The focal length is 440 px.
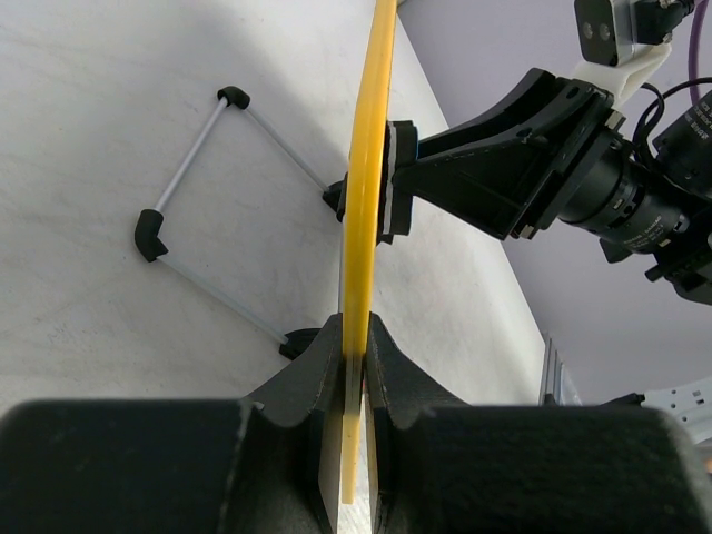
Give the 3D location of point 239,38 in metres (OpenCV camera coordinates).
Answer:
(-0.093, -0.185, 0.340)

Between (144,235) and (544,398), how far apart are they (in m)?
0.68

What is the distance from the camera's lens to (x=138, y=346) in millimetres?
195

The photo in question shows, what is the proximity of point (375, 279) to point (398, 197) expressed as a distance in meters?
0.13

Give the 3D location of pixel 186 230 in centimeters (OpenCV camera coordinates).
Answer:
(-9.4, -2.4, 23.8)

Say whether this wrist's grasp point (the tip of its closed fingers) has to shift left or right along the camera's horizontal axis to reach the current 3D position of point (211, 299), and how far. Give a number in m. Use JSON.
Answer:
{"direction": "left", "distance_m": 0.078}

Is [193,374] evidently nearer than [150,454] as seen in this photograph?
No

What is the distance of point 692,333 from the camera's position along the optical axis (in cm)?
78.2

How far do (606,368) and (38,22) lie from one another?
38.65 inches

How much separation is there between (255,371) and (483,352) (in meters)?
0.38

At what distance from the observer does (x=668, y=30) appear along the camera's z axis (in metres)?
0.24

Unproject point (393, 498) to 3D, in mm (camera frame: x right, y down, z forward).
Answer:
(5, 30, 58)

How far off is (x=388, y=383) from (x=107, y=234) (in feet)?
0.56

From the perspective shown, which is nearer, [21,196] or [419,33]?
[21,196]

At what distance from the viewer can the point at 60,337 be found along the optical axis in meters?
0.17

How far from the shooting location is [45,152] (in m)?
0.19

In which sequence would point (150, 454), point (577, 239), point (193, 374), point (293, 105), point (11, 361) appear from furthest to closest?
1. point (577, 239)
2. point (293, 105)
3. point (193, 374)
4. point (11, 361)
5. point (150, 454)

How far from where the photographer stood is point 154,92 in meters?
0.25

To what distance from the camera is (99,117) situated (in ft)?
0.71

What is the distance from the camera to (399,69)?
0.68 m

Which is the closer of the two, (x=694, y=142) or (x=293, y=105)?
(x=694, y=142)

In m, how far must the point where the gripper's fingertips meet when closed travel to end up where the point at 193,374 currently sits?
0.11

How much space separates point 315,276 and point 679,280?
0.27m

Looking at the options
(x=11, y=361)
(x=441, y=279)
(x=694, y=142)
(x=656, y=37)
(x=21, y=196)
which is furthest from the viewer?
(x=441, y=279)

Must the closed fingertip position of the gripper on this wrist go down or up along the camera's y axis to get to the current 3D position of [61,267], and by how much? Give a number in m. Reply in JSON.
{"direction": "up", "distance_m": 0.020}

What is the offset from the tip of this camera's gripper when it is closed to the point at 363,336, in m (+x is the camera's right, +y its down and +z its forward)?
(0.003, -0.002, -0.045)

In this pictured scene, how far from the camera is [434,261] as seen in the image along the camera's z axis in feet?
1.70
